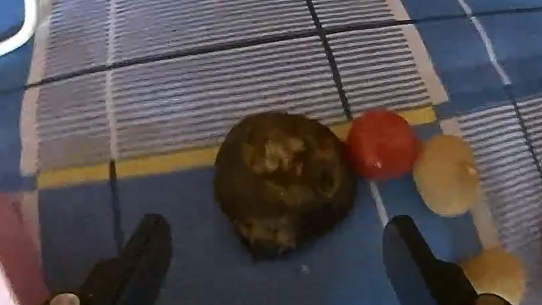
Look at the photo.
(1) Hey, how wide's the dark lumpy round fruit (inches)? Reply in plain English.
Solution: The dark lumpy round fruit is approximately 1.8 inches in width.
